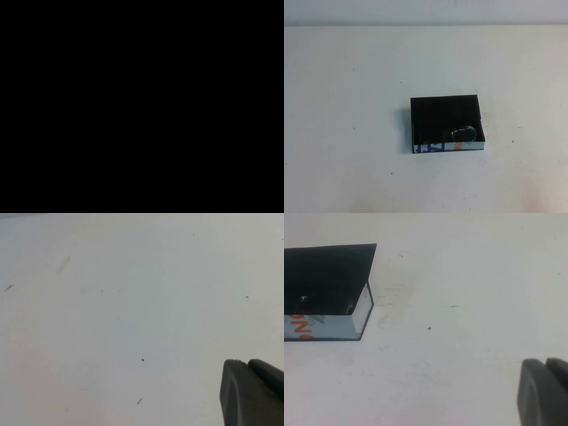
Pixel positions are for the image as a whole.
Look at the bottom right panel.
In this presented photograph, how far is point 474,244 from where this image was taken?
0.52 m

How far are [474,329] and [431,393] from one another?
100 millimetres

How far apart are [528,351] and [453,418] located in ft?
0.36

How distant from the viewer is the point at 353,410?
11.69 inches

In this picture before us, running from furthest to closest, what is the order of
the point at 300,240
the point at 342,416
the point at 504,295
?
the point at 300,240, the point at 504,295, the point at 342,416

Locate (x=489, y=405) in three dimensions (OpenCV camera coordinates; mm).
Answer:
(56, 78, 286)

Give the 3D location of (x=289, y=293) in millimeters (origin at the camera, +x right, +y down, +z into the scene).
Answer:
(-161, -30, 377)

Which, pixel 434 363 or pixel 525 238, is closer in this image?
pixel 434 363

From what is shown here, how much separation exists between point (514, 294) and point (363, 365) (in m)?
0.21

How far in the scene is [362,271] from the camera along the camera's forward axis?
39.7cm

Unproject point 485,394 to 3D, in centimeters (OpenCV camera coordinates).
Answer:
(5.5, 7.0, 29.5)

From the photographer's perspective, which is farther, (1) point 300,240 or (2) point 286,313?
(1) point 300,240

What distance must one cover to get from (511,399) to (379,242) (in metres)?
0.38

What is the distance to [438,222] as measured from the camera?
0.60 metres

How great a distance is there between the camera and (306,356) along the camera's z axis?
0.36 m

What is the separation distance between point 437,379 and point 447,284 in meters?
0.17

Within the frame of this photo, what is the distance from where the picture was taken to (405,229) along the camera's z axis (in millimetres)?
589

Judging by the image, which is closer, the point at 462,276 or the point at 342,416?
the point at 342,416

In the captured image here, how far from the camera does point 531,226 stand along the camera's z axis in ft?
1.80

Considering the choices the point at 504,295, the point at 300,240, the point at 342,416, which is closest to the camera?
the point at 342,416

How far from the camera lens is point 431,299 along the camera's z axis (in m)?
0.42

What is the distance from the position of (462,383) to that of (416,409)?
0.05 meters

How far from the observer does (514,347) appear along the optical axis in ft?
1.11
